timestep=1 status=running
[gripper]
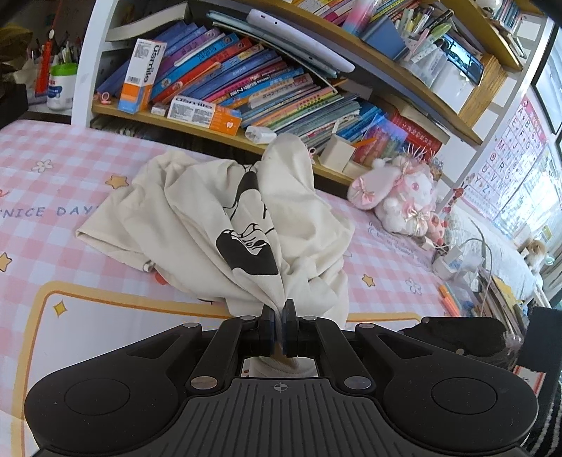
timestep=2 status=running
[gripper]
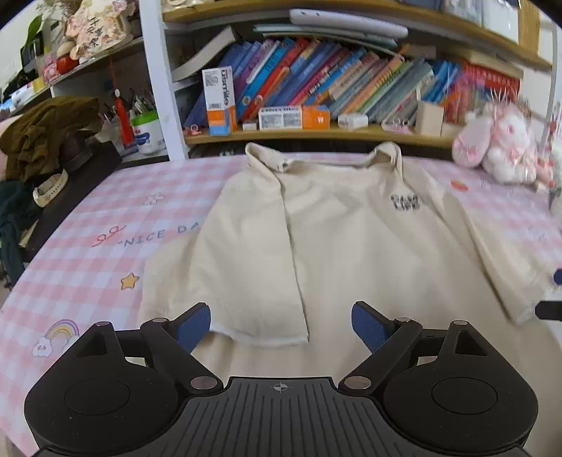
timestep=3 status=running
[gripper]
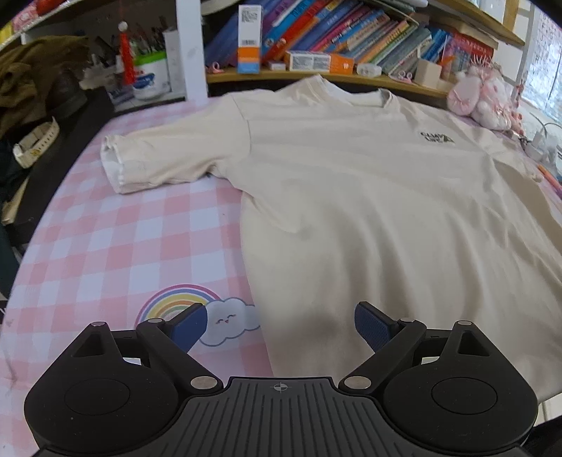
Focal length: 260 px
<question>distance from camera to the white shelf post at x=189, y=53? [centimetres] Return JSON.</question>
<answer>{"answer_cm": 35.4}</answer>
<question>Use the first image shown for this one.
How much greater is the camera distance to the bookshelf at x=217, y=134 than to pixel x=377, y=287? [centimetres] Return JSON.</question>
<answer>{"answer_cm": 7.8}</answer>
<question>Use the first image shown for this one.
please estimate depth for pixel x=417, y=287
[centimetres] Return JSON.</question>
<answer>{"answer_cm": 43.9}</answer>
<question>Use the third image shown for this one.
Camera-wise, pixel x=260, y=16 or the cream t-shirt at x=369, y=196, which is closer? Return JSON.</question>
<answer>{"answer": "cream t-shirt at x=369, y=196"}</answer>
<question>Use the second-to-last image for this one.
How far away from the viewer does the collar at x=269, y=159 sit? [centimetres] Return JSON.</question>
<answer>{"answer_cm": 39.3}</answer>
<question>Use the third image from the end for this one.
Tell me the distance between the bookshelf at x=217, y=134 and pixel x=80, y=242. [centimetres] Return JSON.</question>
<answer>{"answer_cm": 33.1}</answer>
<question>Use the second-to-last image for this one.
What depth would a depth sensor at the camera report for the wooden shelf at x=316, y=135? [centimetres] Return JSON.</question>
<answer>{"answer_cm": 49.0}</answer>
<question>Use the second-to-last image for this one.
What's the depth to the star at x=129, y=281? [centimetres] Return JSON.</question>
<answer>{"answer_cm": 26.2}</answer>
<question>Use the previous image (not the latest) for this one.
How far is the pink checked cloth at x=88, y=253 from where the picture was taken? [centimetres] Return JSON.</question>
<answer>{"answer_cm": 30.4}</answer>
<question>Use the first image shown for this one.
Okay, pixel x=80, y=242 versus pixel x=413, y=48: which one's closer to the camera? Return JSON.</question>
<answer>{"answer": "pixel x=80, y=242"}</answer>
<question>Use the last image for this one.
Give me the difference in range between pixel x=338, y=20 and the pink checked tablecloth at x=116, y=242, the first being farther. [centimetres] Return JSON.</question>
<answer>{"answer_cm": 21.1}</answer>
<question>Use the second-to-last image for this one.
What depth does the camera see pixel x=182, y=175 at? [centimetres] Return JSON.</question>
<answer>{"answer_cm": 45.4}</answer>
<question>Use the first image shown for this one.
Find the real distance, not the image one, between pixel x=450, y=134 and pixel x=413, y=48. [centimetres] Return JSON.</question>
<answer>{"answer_cm": 35.8}</answer>
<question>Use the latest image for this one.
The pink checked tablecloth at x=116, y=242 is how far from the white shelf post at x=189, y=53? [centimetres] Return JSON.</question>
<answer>{"answer_cm": 37.0}</answer>
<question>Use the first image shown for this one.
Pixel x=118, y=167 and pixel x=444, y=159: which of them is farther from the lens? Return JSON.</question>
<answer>{"answer": "pixel x=444, y=159"}</answer>
